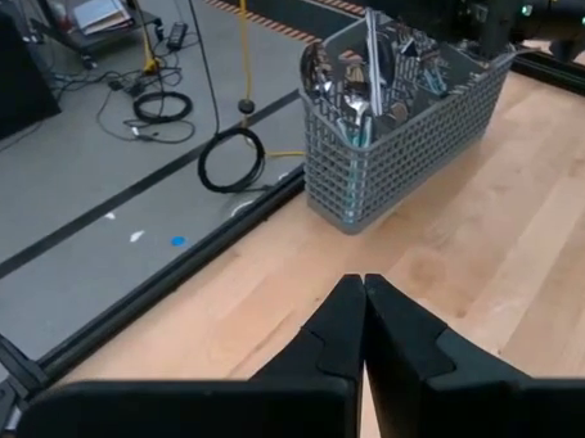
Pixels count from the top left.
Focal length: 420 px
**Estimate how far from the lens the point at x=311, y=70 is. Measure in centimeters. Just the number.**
41.7

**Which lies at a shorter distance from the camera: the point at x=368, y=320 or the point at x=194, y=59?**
point at x=368, y=320

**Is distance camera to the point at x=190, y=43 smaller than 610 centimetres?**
yes

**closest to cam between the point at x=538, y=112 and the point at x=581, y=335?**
point at x=581, y=335

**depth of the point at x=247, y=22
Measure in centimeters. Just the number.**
287.5

